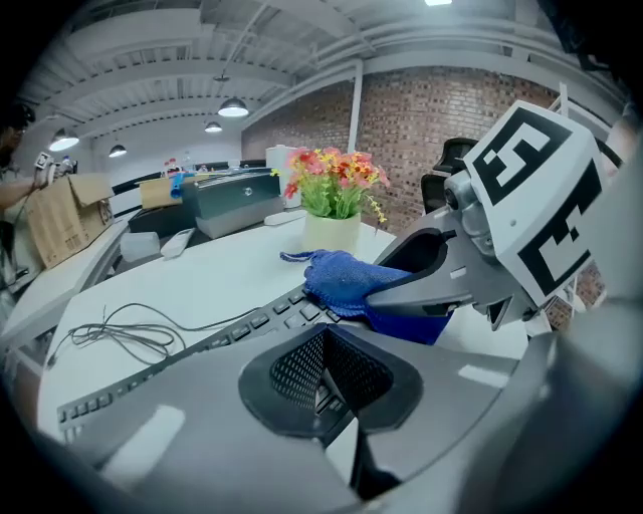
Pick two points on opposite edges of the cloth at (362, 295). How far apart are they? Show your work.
Physical span ≈ 5.8 cm
Edge pixels: (356, 320), (371, 264)
Apparent span = √((371 - 356)² + (320 - 264)²) = 58 px
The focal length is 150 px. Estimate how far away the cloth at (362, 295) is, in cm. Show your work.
Depth = focal length × physical span / apparent span = 150 × 5.8 / 58 = 15.0 cm
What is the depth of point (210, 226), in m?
0.295
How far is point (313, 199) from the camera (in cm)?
22.8
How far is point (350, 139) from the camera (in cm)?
179.6
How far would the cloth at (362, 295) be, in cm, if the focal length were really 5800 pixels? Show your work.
Depth = focal length × physical span / apparent span = 5800 × 5.8 / 58 = 580.0 cm
